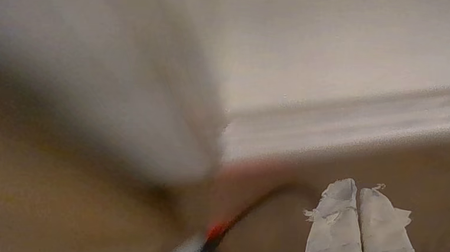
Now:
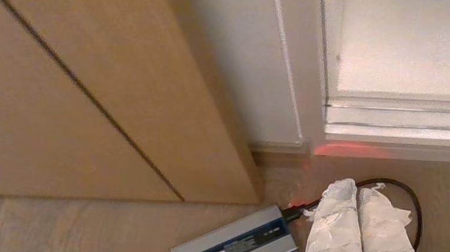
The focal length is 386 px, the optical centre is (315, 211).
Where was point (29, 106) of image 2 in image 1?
out of view
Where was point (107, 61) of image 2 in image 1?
[13, 206]
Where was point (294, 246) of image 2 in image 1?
out of view
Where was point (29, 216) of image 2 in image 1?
out of view
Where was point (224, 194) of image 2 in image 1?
[146, 236]
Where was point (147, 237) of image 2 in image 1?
out of view
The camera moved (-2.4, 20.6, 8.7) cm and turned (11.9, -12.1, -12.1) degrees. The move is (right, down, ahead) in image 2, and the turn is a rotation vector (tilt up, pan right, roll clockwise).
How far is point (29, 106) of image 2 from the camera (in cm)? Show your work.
In image 1: out of view, so can't triangulate
Depth by eye: about 53.2 cm
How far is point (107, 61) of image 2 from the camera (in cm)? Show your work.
In image 1: (13, 206)
Lens distortion: small
Corrected for the turn = (13, 206) rotated by (-11.9, 12.1, 12.1) degrees = (125, 234)
Shift in y = 234 - 61 = 173 px
Pixels from centre = 234 - 211 = 23 px
Depth = (focal length * move down - pixels from centre * move ahead) / shift = (386 * 20.6 - 23 * 8.7) / 173 = (7951.6 - 200.1) / 173 = 7751.5 / 173 = 44.8 cm
